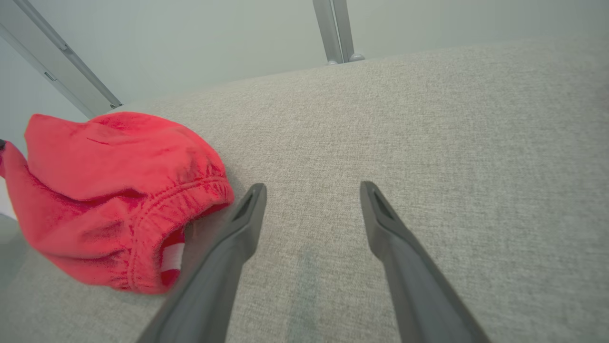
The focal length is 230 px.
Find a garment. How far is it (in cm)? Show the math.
Location: (109, 190)
Opposite edges: (53, 263), (158, 117)
Span in the image = √((158 − 53)² + (263 − 117)²) = 180 px
Physical span ≈ 11.0 cm
Distance = focal length × physical span ÷ span in the image = 230 × 11.0 ÷ 180 = 14.1 cm
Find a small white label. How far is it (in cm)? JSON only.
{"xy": [172, 257], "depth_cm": 14.6}
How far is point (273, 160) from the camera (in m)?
0.20
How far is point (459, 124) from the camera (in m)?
0.17
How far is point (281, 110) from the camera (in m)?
0.25
